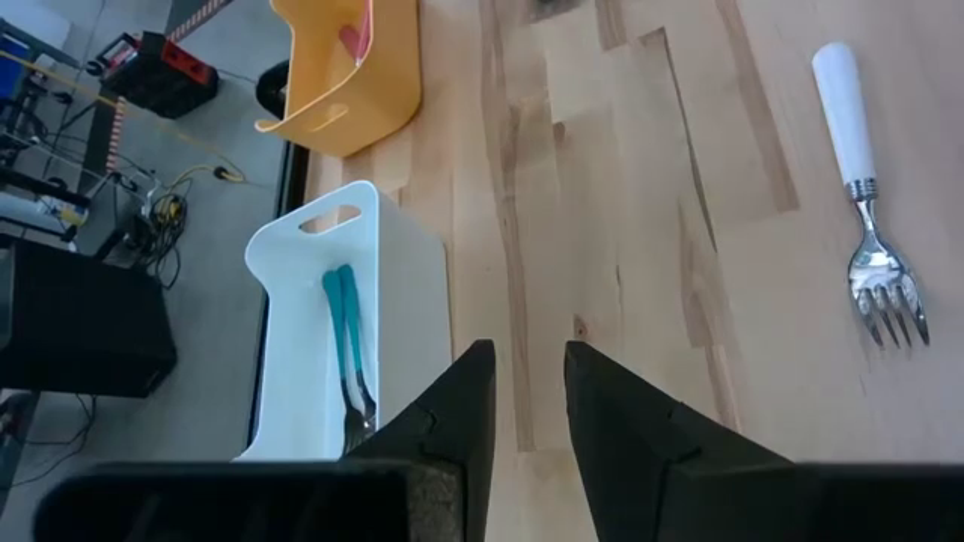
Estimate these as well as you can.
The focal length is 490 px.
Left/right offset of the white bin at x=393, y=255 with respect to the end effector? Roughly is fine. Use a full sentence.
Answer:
The lateral move that lines the hand up with the white bin at x=393, y=255 is 3 inches to the left.
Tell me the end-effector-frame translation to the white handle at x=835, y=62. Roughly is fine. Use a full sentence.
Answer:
The gripper should go 7 inches to the right, 3 inches up and 7 inches forward.
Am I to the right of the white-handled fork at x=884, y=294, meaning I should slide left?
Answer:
no
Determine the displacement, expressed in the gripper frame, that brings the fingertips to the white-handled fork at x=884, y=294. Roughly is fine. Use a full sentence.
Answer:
Shift 7 inches to the right, 1 inch down and 4 inches forward.
